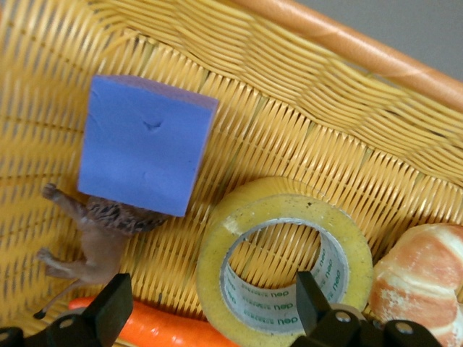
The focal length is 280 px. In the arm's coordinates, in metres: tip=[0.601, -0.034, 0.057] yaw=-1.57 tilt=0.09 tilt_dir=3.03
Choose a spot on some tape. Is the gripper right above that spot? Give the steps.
Tape: pixel (255, 316)
Spot straight below the gripper: (215, 271)
Offset right in the image ≈ 0.026 m
Offset up in the image ≈ -0.047 m
Image right, in the arm's axes = (cos(yaw), sin(yaw)) = (cos(-1.57), sin(-1.57)) = (0.001, -1.000)
Image up, in the arm's axes = (-sin(yaw), cos(yaw)) = (1.000, 0.001)
Move = offset right × image right + offset up × image up = 0.026 × (0.001, -1.000) + (-0.047) × (1.000, 0.001) = (-0.047, -0.026) m
Target = tip + move = (0.601, -0.034) + (-0.047, -0.026) = (0.554, -0.060) m
Distance to move = √((-0.047)² + (-0.026)²) = 0.054 m
Lined up (within 0.02 m)? 0.054 ≥ 0.02, so no
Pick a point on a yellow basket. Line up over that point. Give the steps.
Yellow basket: pixel (325, 108)
Spot straight below the gripper: (215, 271)
Offset right in the image ≈ 0.067 m
Offset up in the image ≈ 0.096 m
Image right, in the arm's axes = (cos(yaw), sin(yaw)) = (cos(-1.57), sin(-1.57)) = (0.001, -1.000)
Image up, in the arm's axes = (-sin(yaw), cos(yaw)) = (1.000, 0.001)
Move = offset right × image right + offset up × image up = 0.067 × (0.001, -1.000) + 0.096 × (1.000, 0.001) = (0.096, -0.067) m
Target = tip + move = (0.601, -0.034) + (0.096, -0.067) = (0.697, -0.101) m
Distance to move = √(0.096² + (-0.067)²) = 0.117 m
Already lined up (within 0.02 m)? 0.117 ≥ 0.02, so no
